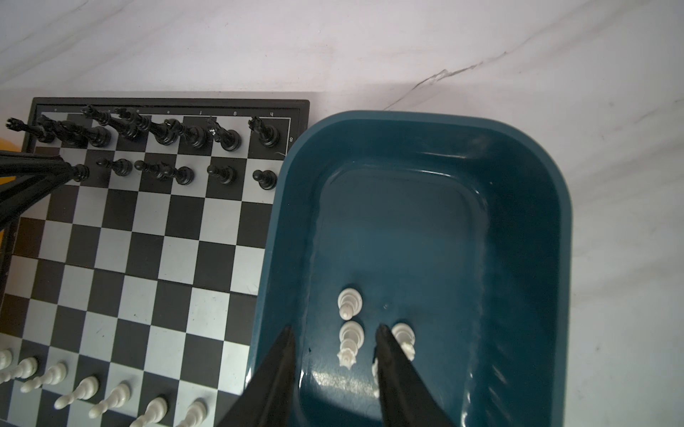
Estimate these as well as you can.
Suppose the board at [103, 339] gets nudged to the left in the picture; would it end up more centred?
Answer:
No.
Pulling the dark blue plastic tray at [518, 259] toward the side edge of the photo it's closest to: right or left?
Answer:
Right.
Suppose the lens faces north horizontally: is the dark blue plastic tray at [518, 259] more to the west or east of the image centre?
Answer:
East.
